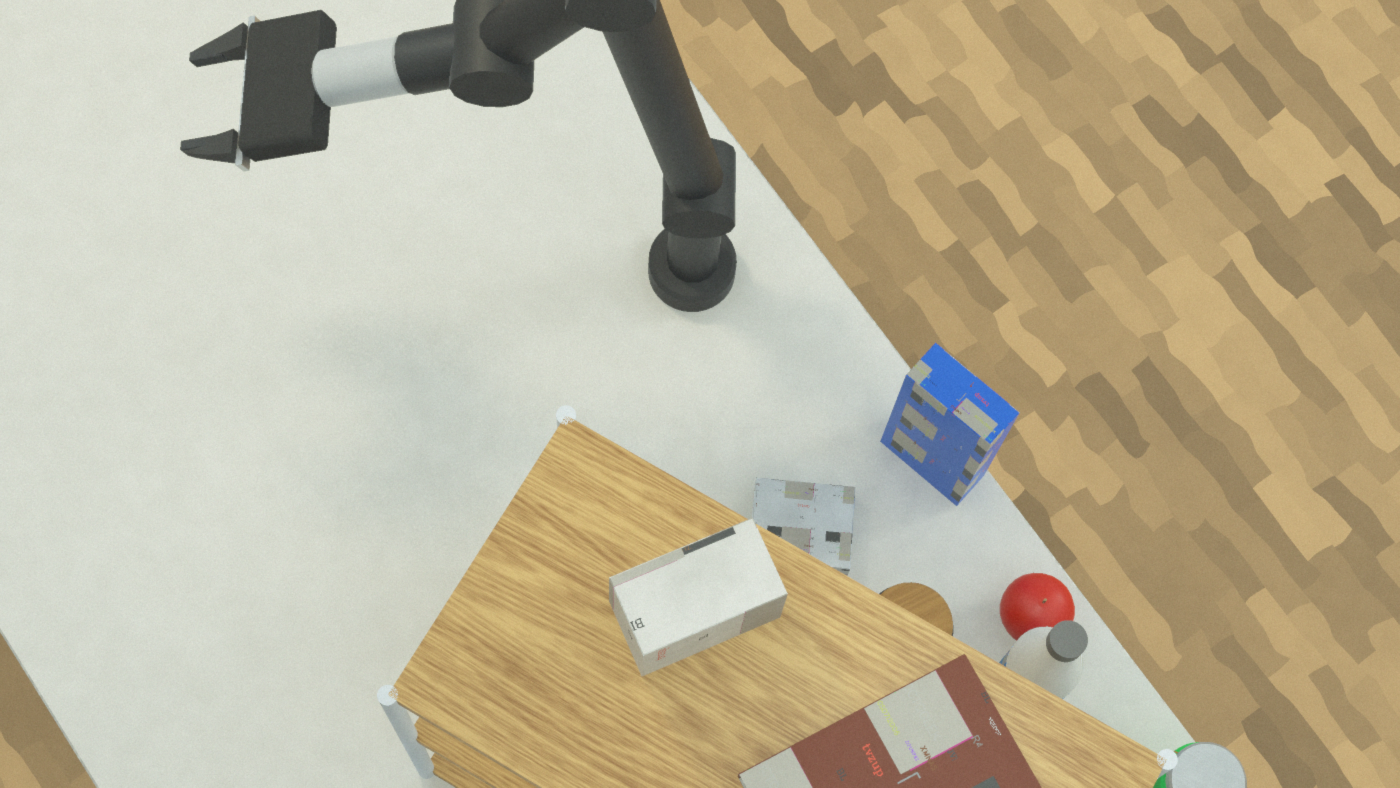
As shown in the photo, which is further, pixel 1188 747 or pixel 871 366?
pixel 871 366

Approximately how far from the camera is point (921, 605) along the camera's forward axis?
1.88 m

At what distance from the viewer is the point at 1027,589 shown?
194.8 cm

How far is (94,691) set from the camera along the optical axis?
76.68 inches

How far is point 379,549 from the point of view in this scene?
2.00m

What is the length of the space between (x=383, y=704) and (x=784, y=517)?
0.51 meters

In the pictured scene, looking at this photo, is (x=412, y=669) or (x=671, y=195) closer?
(x=412, y=669)

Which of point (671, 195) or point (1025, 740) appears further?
point (671, 195)

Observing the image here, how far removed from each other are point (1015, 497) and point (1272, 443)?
0.32 metres

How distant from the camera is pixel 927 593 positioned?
1886mm

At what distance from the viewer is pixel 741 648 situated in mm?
1621

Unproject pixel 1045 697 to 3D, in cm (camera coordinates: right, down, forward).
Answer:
(24.8, 21.8, 161.8)

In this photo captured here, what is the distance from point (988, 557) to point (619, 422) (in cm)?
35.3

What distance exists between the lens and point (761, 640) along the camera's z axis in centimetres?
162.3

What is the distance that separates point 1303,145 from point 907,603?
123.8 centimetres

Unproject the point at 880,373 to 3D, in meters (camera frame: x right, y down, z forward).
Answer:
(0.165, -0.019, 2.064)

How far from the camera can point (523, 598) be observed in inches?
64.04
